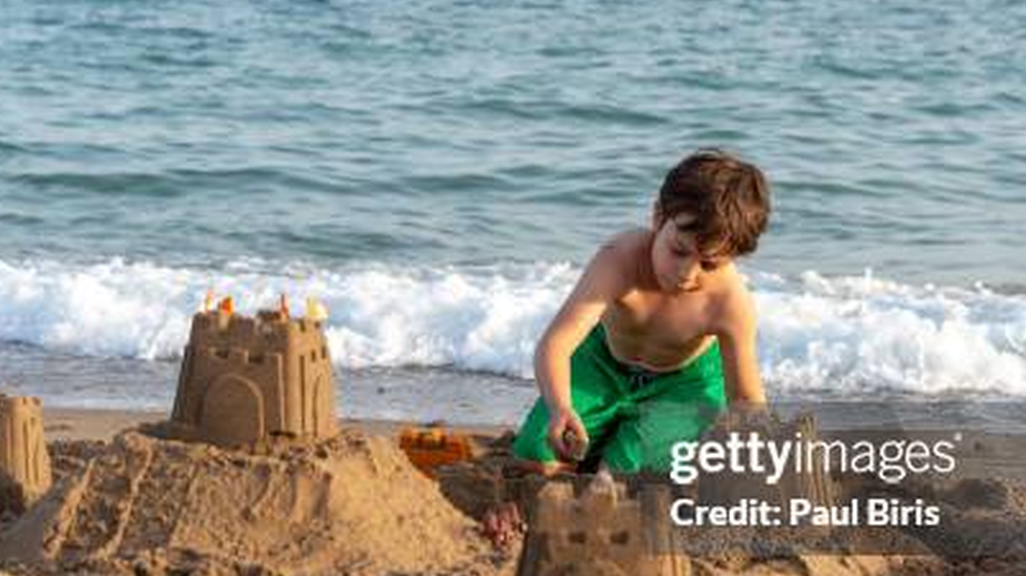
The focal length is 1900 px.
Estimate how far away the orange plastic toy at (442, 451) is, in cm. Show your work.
Edges: (399, 447), (476, 449)
Actual span ≈ 21.9 cm
Span in pixels = √((476 - 399)² + (449 - 447)²) = 77 px
Depth = focal length × actual span / span in pixels = 1900 × 21.9 / 77 = 540.4 cm
